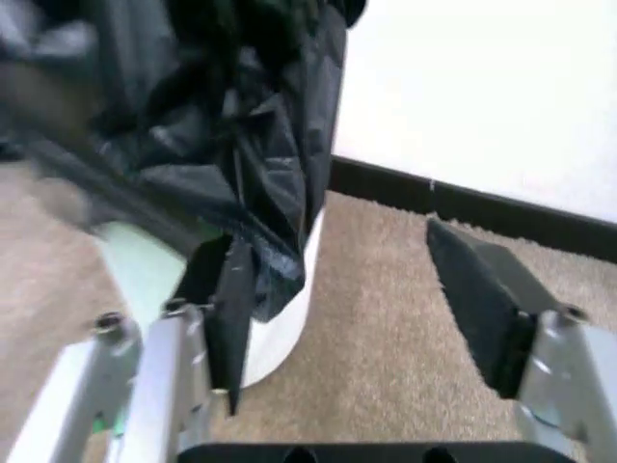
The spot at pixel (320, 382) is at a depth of 351 millimetres.
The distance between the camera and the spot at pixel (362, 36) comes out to 442 millimetres.
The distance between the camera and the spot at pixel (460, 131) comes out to 467 millimetres.
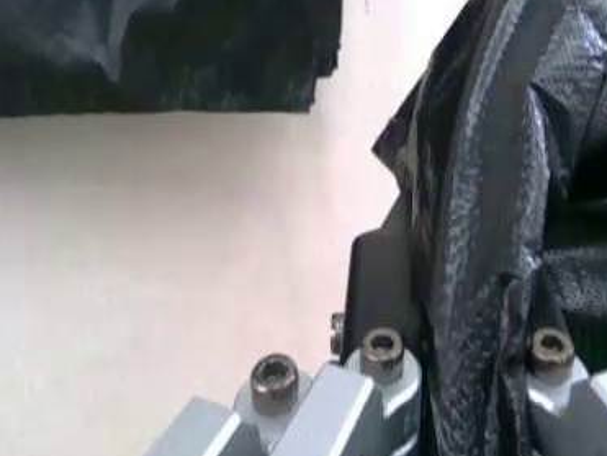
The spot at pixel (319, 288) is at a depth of 481 millimetres.
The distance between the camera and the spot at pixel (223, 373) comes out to 455 millimetres.
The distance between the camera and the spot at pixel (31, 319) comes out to 382 millimetres.
